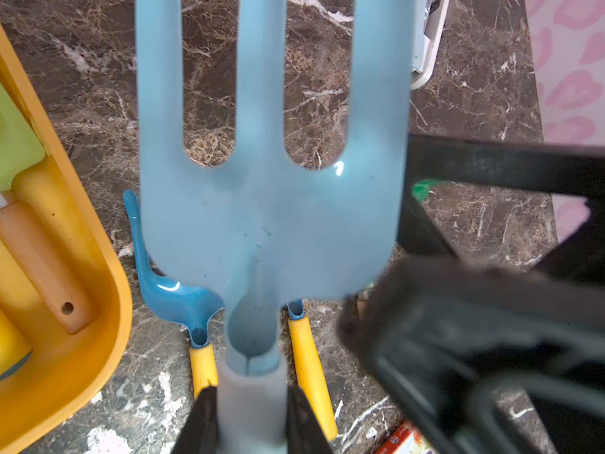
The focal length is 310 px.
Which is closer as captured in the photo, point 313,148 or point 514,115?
point 313,148

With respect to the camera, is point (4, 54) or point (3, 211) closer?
point (4, 54)

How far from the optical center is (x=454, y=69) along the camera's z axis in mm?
412

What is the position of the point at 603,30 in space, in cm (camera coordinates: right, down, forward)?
(42.4, -26.5, 52.2)

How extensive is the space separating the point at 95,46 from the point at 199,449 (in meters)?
0.239

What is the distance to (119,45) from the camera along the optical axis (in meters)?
0.201

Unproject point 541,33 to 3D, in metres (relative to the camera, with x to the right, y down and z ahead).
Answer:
(0.370, -0.286, 0.558)

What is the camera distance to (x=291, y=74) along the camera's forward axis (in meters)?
0.282

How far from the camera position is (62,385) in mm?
155

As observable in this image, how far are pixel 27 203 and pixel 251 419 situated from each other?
19.2cm

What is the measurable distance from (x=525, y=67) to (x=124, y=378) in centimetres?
62.1

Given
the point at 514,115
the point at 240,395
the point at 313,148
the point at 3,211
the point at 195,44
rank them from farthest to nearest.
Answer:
the point at 514,115
the point at 313,148
the point at 195,44
the point at 3,211
the point at 240,395

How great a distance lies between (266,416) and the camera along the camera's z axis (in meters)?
0.072

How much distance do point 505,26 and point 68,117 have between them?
55.2 cm

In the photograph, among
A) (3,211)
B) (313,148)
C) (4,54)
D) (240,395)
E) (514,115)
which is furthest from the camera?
(514,115)

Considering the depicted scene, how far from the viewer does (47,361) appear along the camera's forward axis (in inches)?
6.63

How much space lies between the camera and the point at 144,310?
207mm

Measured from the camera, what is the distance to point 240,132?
0.073 metres

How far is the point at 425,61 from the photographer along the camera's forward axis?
0.337 metres

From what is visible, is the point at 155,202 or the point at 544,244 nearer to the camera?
the point at 155,202

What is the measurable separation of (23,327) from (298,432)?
19.4 cm

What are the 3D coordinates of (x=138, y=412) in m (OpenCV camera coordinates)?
(-0.118, 0.124, 0.204)

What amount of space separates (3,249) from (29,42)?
0.408 feet
